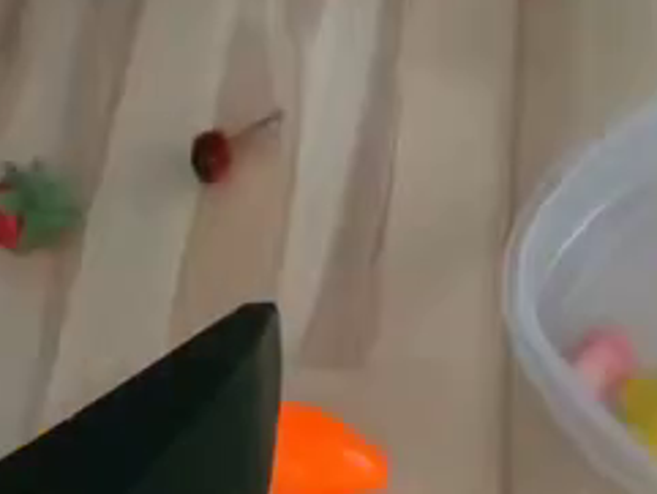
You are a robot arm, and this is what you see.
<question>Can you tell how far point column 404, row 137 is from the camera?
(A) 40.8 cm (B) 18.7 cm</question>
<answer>A</answer>
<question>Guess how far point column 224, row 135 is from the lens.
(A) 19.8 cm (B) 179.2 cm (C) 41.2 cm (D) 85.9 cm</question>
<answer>C</answer>
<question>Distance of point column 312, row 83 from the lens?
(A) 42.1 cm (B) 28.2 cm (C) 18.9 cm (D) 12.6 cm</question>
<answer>A</answer>
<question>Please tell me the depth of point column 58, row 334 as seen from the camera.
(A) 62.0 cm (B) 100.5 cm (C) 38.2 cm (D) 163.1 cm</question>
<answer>C</answer>
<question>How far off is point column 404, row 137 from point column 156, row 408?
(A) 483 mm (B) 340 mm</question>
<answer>B</answer>
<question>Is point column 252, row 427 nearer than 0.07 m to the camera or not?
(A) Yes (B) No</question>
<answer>B</answer>
